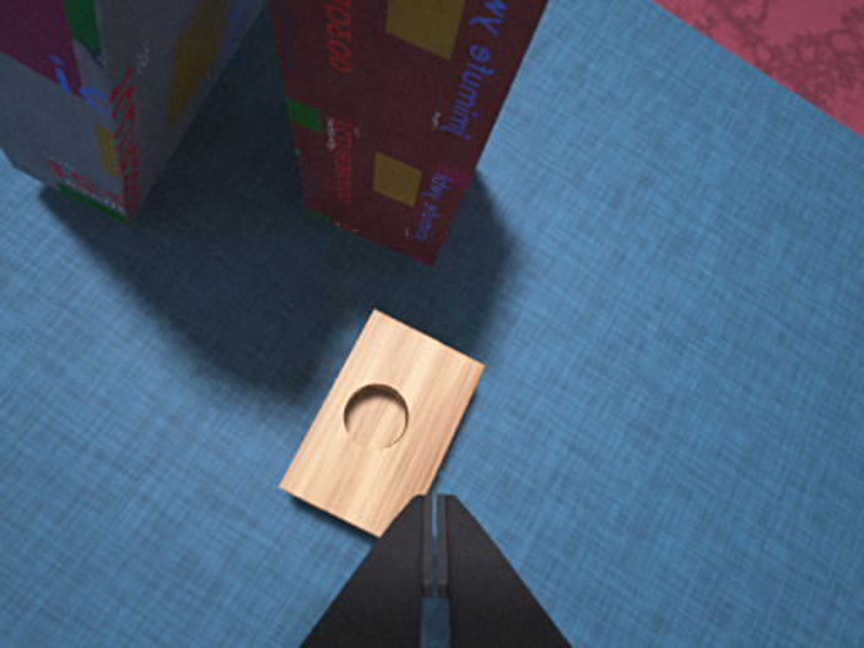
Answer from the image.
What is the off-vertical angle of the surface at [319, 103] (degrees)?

0

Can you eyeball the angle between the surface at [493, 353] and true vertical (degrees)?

90

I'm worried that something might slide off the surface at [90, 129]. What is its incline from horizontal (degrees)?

90

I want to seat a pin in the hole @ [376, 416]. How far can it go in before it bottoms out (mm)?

13

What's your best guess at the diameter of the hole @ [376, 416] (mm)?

22

